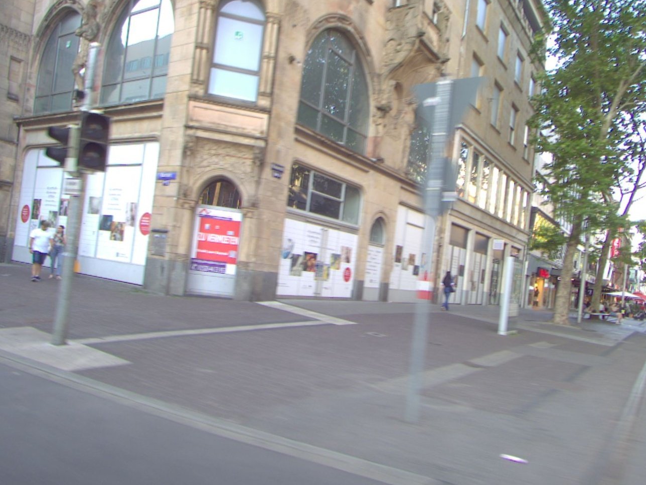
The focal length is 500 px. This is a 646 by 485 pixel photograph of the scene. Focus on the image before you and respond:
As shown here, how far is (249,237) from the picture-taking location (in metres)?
13.7

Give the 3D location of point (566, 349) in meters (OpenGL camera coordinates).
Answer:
(7.27, -3.07, -14.40)

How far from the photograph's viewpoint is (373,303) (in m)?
19.5

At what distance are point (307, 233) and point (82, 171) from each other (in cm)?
968

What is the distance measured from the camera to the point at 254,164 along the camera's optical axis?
1343 centimetres

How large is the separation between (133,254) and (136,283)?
2.94 ft

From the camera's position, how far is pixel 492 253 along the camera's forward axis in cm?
3096

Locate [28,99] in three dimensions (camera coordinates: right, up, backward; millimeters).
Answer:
(-11031, 5125, -19422)

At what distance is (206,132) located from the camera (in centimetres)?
1309

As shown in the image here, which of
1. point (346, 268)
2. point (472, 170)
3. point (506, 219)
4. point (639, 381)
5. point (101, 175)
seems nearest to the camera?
point (101, 175)

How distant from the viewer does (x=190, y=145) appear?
510 inches

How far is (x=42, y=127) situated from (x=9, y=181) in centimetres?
255

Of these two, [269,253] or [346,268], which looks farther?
[346,268]

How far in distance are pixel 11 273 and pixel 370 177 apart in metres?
12.7

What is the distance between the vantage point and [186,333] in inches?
355

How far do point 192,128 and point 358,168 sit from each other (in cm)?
670

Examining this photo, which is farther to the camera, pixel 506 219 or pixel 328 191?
pixel 506 219

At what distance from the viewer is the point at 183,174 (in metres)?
13.4

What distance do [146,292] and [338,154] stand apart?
7.51 meters

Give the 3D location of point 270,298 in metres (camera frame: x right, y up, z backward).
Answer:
(-1.47, -1.54, -14.14)

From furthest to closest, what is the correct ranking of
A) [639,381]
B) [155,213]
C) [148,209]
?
[148,209], [155,213], [639,381]

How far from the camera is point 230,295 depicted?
14127mm

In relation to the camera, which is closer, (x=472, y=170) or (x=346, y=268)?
(x=346, y=268)
